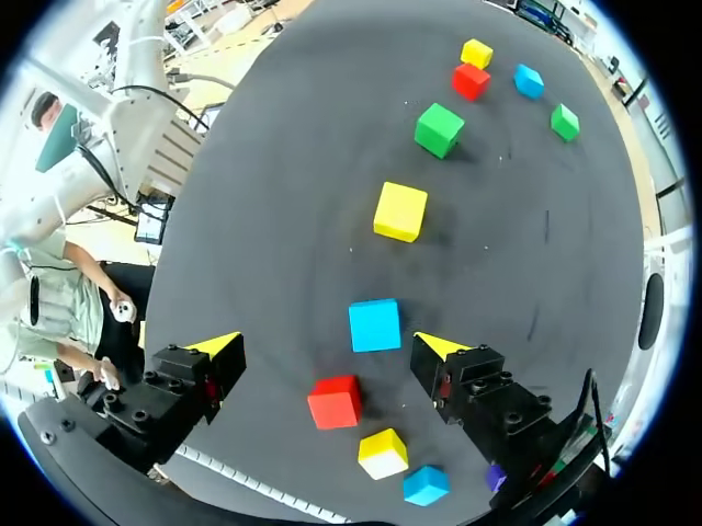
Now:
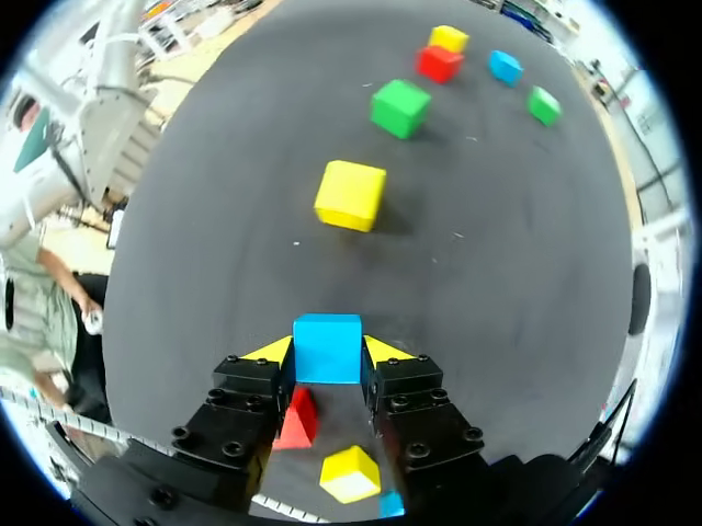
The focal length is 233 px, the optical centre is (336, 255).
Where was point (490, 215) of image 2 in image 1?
[514, 228]
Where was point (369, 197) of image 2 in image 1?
[415, 216]
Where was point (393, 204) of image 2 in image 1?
[432, 218]
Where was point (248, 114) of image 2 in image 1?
[296, 127]
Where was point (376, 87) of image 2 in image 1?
[416, 107]
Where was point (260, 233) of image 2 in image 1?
[317, 241]
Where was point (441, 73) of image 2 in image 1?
[473, 92]
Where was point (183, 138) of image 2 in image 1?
[230, 146]
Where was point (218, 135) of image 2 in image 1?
[268, 146]
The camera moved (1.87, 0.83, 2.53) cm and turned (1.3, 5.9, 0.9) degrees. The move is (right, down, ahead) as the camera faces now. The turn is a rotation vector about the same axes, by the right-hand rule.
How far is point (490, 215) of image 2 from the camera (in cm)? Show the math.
In image 1: (514, 228)
Lens distortion: too large to triangulate
Depth by eye ≈ 14.0 cm
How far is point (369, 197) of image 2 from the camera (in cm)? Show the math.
In image 1: (415, 216)
Lens distortion: small
Corrected for the turn = (415, 216) rotated by (-1.3, -5.9, -0.9) degrees = (388, 221)
Parallax in y = 221 − 197 = 24 px
Pixels from centre = 221 − 255 = -34 px
Depth = (focal length × move down − pixels from centre × move ahead) ÷ parallax = (233 × 0.83 − (-34) × 2.53) ÷ 24 = (193.39 − (-86.02)) ÷ 24 = 279.41 ÷ 24 = 11.6 cm
